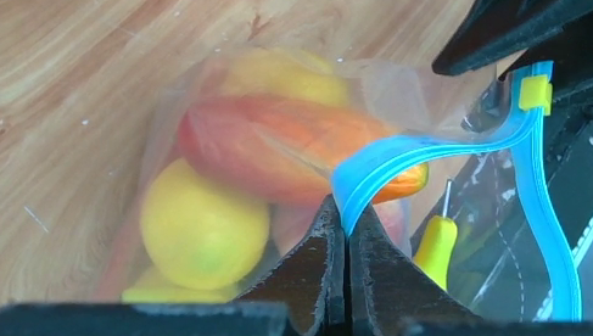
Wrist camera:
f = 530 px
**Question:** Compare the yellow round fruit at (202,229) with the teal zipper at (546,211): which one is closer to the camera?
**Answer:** teal zipper

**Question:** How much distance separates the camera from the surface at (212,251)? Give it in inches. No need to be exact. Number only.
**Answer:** 10

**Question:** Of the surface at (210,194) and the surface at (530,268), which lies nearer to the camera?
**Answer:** surface at (210,194)

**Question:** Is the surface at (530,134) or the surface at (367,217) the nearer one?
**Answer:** surface at (367,217)

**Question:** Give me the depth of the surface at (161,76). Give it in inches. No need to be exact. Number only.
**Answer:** 16

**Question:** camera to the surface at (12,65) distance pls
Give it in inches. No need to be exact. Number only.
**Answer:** 15

